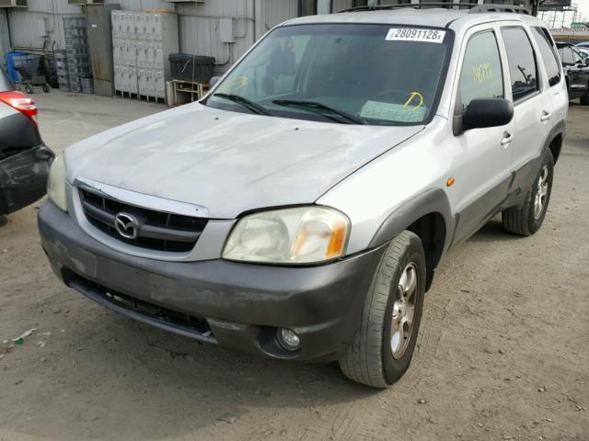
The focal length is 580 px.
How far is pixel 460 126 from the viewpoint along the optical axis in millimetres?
3217

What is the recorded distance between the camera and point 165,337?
3340mm

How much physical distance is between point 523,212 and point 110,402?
3.63 meters

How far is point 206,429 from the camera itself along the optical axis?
262 cm

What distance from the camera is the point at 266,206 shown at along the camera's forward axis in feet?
7.72

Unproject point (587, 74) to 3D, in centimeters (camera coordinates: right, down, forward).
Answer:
(761, -379, 1503)

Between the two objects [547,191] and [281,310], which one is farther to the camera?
[547,191]

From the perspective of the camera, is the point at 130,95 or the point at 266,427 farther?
the point at 130,95

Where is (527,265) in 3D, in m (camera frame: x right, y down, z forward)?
(1.82, 0.36, 4.51)

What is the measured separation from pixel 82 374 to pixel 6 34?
19.9 m

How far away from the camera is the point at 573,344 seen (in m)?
3.37

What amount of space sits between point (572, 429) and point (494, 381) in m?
0.44

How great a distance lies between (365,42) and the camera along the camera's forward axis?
140 inches

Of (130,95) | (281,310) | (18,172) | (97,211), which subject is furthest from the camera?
(130,95)

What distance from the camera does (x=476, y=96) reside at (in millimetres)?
3514

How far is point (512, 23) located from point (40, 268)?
12.9 ft

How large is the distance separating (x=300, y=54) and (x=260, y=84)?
13.0 inches

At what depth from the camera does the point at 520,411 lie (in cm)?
277

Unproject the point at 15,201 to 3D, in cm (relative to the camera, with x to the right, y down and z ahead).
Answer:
(-219, -15, 453)

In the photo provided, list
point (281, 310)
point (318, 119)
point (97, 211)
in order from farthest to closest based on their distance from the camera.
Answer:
1. point (318, 119)
2. point (97, 211)
3. point (281, 310)

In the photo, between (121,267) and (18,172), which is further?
(18,172)

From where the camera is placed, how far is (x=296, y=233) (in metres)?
2.31

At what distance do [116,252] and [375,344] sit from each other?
4.02 ft
